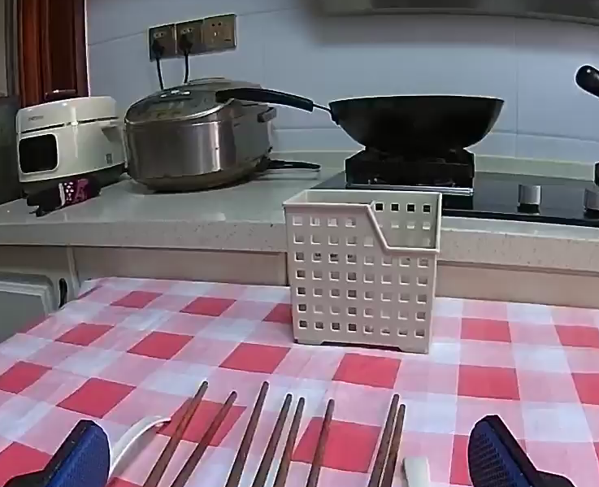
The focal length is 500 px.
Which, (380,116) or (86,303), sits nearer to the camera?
(86,303)

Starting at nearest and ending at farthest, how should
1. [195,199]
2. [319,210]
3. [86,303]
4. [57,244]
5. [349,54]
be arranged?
[319,210] → [86,303] → [57,244] → [195,199] → [349,54]

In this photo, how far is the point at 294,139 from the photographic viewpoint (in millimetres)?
1227

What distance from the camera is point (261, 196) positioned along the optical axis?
83.0cm

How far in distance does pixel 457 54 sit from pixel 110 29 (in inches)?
37.10

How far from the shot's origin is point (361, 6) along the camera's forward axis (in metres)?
1.024

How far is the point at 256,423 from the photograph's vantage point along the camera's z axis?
37.0cm

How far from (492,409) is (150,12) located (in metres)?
1.290

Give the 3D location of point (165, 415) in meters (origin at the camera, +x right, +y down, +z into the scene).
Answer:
(-0.111, 0.141, 0.387)

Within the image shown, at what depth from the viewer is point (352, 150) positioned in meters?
1.189

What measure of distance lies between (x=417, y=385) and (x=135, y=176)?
0.723m

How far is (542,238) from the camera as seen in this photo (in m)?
0.534

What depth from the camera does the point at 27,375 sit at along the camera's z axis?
45.3cm

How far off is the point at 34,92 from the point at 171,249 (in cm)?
91.3

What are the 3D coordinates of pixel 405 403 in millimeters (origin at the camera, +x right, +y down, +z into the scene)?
(88, 130, 391)

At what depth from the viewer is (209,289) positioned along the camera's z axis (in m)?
0.681

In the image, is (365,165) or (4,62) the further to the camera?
(4,62)

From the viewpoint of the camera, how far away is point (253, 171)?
41.41 inches

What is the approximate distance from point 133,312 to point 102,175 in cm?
60.7

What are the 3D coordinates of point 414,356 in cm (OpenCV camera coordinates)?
(11.2, 10.8, 47.0)

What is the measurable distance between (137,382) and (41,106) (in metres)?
0.834

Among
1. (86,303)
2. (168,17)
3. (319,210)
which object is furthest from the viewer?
(168,17)

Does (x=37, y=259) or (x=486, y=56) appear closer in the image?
(x=37, y=259)
